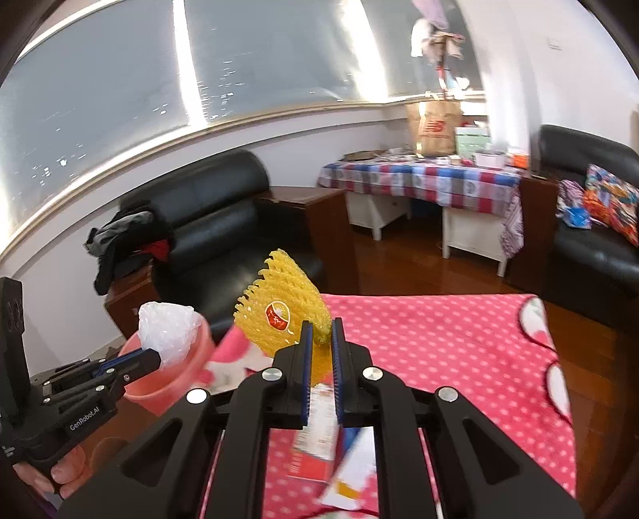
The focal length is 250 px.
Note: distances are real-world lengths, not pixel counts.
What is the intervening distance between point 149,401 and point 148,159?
121.9cm

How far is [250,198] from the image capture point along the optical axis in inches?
47.10

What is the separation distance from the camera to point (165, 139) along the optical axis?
101.2 cm

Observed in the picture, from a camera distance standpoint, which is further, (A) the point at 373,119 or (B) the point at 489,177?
(A) the point at 373,119

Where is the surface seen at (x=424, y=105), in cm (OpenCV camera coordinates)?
(67.1, -101.5, 124.3)

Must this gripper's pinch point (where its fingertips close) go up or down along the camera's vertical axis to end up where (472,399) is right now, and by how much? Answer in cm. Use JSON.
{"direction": "down", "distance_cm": 12.2}

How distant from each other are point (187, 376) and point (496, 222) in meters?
1.27

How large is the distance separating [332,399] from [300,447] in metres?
0.07

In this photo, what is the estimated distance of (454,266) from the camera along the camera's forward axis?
1232mm

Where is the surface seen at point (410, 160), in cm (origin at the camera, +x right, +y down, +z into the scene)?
(54.6, -62.5, 133.3)

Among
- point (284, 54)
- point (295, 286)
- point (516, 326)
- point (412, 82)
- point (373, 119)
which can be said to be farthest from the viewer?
point (373, 119)

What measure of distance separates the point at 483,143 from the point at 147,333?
5.070 ft

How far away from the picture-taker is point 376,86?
1712 millimetres

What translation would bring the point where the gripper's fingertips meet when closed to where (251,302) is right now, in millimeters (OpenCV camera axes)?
(-47, -10, 32)

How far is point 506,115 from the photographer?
985 millimetres

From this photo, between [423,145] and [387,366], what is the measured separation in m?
1.52

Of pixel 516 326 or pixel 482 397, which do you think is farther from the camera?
pixel 516 326

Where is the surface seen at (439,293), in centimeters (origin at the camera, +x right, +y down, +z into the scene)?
(58.2, 14.8, 109.4)

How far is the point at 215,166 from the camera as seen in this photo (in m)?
1.13

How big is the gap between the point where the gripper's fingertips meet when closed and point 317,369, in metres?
0.02

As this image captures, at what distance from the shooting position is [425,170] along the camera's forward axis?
1113 millimetres

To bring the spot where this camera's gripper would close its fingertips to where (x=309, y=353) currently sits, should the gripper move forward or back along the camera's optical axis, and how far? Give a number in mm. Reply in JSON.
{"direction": "back", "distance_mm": 33}

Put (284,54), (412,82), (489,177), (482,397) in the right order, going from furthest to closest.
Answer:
1. (412,82)
2. (284,54)
3. (489,177)
4. (482,397)

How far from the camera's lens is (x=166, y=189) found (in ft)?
3.28

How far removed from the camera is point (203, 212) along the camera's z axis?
3.564ft

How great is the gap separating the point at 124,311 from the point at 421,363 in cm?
73.9

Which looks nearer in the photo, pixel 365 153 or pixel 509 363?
pixel 509 363
